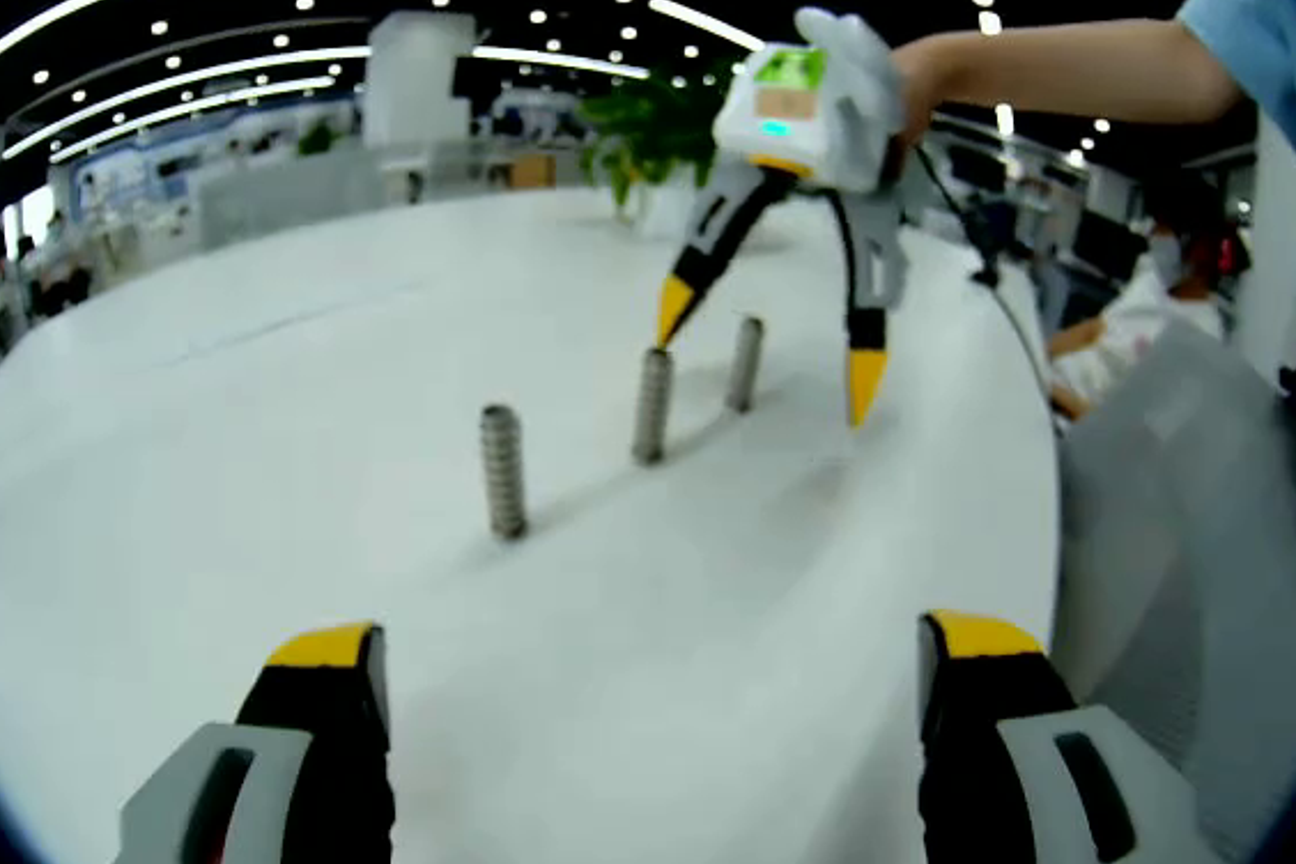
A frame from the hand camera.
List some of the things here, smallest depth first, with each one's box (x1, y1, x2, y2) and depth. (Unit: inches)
1. metal spring: [480, 404, 526, 540], 6.4 in
2. metal spring: [632, 349, 673, 464], 8.7 in
3. metal spring: [726, 317, 763, 414], 10.7 in
4. green potted plant: [581, 62, 731, 237], 24.6 in
5. green potted plant: [296, 119, 335, 156], 82.4 in
6. white pillar: [363, 11, 476, 147], 136.3 in

